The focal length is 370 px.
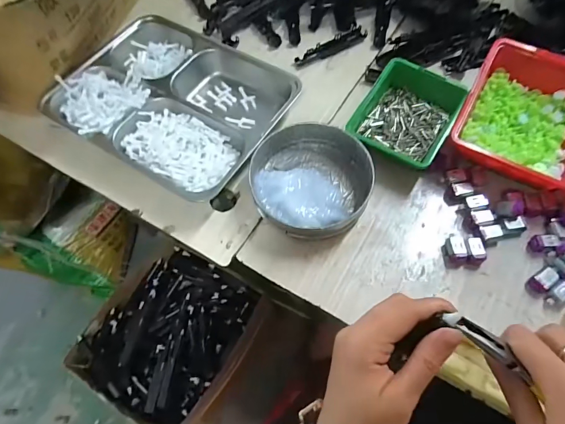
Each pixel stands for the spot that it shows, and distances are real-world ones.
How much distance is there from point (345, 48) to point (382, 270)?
0.353 metres

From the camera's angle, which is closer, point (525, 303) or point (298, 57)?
point (525, 303)

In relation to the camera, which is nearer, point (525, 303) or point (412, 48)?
point (525, 303)

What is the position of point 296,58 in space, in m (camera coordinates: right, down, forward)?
(0.022, -0.230, 0.556)

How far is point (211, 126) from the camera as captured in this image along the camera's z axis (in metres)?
0.472

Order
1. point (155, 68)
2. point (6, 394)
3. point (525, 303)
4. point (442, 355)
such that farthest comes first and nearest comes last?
point (6, 394) > point (155, 68) > point (525, 303) > point (442, 355)

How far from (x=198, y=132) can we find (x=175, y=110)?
4.6 cm

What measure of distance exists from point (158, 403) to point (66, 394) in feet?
1.738

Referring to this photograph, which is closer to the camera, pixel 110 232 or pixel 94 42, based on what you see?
pixel 94 42

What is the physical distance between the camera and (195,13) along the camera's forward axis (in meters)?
0.618

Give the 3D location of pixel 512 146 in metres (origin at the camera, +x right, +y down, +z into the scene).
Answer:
(0.281, -0.080, 0.435)

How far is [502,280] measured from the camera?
38.6cm

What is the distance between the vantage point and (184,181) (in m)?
0.440

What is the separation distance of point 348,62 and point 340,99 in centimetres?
7.0

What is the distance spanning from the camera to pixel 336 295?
0.392 m

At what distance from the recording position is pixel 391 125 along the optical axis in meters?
0.460

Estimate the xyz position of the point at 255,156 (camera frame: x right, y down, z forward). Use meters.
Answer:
(-0.030, -0.065, 0.434)

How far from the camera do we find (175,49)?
21.82 inches

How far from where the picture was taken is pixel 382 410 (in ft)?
0.734

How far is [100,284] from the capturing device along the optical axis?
1097mm

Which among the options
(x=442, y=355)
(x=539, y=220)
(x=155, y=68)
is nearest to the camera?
(x=442, y=355)

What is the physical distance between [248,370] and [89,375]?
0.406 m

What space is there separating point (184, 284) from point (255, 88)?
0.450 m
